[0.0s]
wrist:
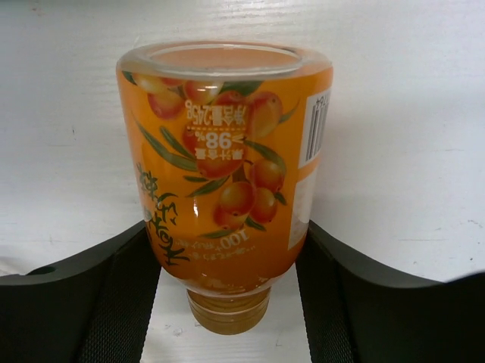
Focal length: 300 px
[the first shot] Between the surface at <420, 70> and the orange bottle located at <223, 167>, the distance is 4.1 inches.
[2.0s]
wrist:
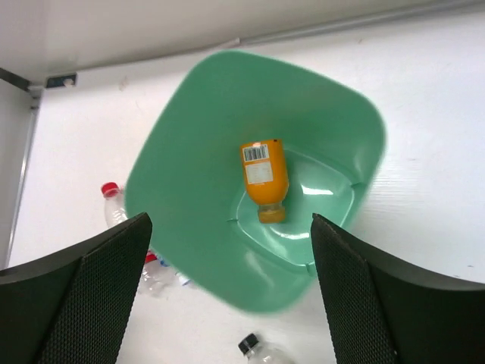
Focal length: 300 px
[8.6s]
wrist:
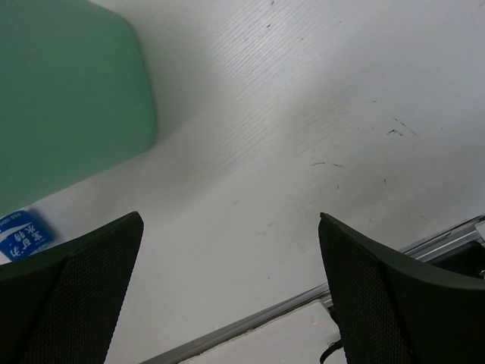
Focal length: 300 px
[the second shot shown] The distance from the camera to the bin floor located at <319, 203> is 18.6 inches.
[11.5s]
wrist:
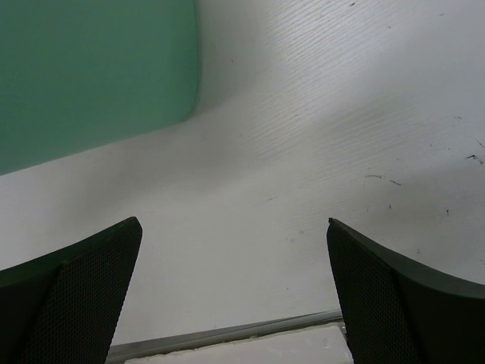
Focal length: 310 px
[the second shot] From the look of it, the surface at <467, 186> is 16.3 inches from the camera.
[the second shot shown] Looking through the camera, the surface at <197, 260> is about 12.1 inches away.
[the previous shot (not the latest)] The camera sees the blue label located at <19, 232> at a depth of 18.1 inches.
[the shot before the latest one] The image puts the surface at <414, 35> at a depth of 11.2 inches.
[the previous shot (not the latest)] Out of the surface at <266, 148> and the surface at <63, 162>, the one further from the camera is the surface at <266, 148>.
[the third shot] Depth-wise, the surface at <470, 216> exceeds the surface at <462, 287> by 10.2 inches.
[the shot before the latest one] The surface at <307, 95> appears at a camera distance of 12.9 inches.
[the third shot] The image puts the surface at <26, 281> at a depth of 2.8 inches.
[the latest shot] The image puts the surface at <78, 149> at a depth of 9.3 inches.
